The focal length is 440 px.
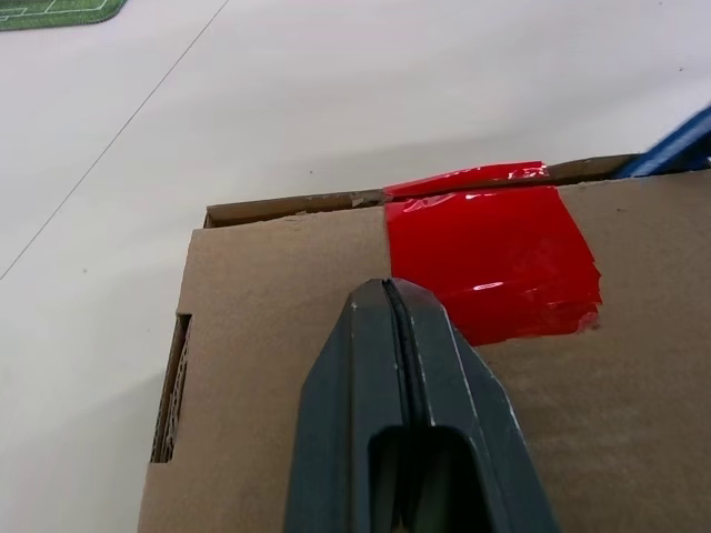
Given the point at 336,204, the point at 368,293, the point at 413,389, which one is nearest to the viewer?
the point at 413,389

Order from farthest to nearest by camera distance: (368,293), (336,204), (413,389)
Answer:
(336,204), (368,293), (413,389)

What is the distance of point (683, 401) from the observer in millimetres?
83

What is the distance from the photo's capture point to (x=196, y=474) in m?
0.084

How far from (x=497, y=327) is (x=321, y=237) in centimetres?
4.9

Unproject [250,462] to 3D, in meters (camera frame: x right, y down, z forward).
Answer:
(-0.020, 0.037, 0.084)

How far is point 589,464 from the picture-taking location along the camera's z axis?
0.256ft

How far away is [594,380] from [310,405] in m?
0.060

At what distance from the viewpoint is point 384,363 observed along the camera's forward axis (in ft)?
0.210

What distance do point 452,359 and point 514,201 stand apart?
6.2 centimetres

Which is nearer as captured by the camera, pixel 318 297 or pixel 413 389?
pixel 413 389

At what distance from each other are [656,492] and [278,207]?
4.23 inches

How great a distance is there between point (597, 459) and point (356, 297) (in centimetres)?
5.3

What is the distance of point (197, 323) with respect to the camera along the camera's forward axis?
0.105 m

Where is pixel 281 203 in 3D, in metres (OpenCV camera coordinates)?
(-0.021, -0.019, 0.127)

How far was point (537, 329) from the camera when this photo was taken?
0.094 m

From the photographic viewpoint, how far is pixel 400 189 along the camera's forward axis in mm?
124

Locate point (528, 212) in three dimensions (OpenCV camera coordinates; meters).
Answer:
(0.044, -0.014, 0.111)

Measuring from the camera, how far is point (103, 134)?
0.270m

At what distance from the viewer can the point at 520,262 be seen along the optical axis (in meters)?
0.102

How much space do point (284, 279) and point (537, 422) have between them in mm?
64

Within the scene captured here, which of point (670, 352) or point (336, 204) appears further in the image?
point (336, 204)
